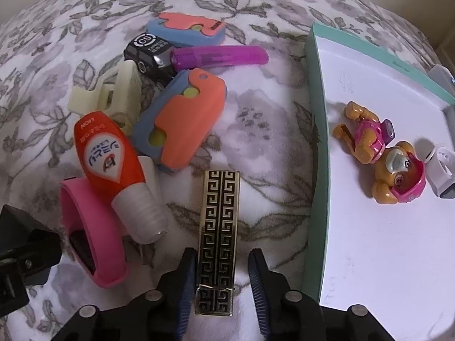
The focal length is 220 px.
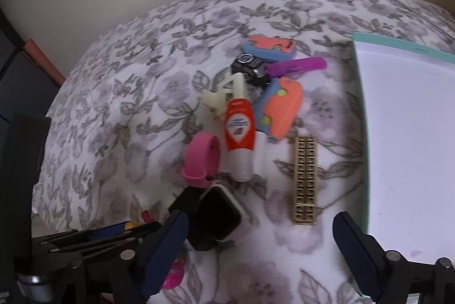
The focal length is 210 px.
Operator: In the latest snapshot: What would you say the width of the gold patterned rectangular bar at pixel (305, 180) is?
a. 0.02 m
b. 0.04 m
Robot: a.
